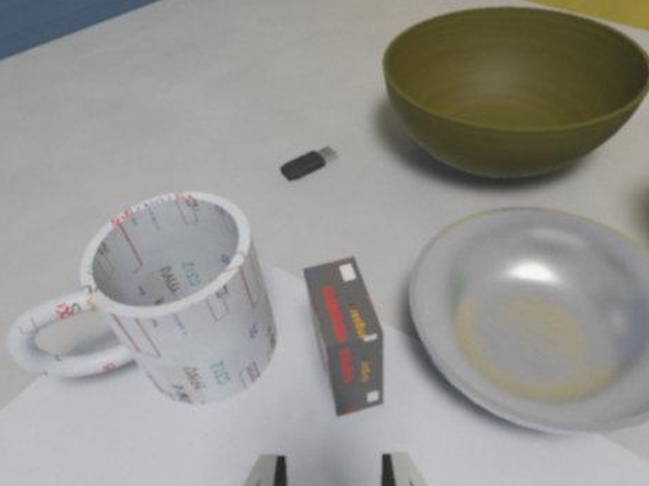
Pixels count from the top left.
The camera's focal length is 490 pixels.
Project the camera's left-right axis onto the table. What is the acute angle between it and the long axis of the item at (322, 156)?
33°.
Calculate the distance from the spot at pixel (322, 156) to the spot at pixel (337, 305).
7.2 inches.
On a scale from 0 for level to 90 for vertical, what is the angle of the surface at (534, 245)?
52°.
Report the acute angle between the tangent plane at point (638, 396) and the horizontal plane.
52°.
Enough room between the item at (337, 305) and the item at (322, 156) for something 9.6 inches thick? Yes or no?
No.
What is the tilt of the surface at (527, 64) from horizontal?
59°.
